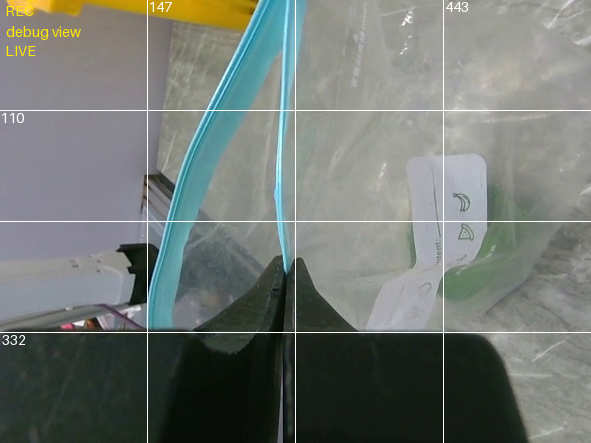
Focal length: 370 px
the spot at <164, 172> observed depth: 73.7 centimeters
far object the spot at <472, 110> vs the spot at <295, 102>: the spot at <295, 102>
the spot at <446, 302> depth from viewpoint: 32.8 centimeters
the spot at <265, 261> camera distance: 52.9 centimeters
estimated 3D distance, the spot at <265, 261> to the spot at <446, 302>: 26.9 centimeters
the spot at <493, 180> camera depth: 29.6 centimeters
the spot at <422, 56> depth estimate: 32.8 centimeters
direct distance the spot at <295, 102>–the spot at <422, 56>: 16.3 centimeters
